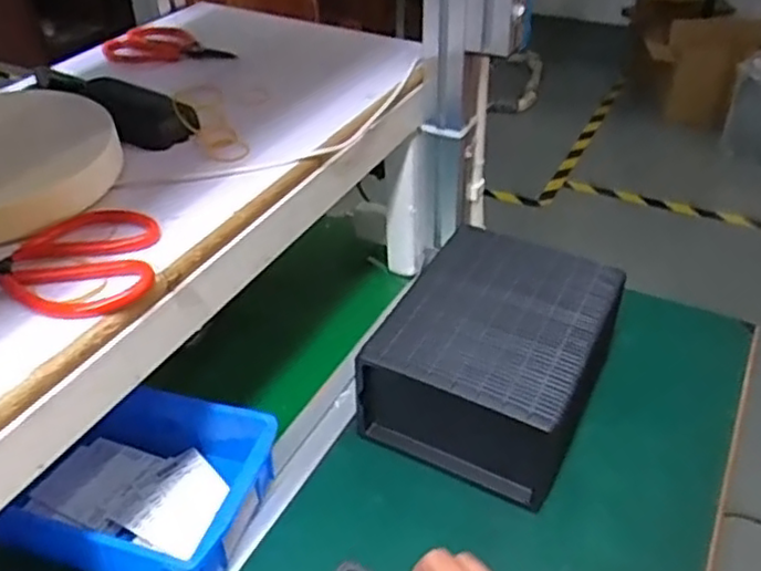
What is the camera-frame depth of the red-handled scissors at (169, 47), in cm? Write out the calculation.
Edge pixels: (106, 57), (236, 54)
Physical size across the line of sight ≈ 12.4 cm
Apparent size = √((236 - 106)² + (57 - 54)²) = 130 px
Focal length ≈ 730 px
Depth = focal length × physical size / apparent size = 730 × 12.4 / 130 = 69.6 cm
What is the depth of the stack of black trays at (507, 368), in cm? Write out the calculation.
Edge pixels: (532, 243), (434, 466)
Physical size across the line of sight ≈ 21.3 cm
Apparent size = √((532 - 434)² + (466 - 243)²) = 244 px
Depth = focal length × physical size / apparent size = 730 × 21.3 / 244 = 63.7 cm
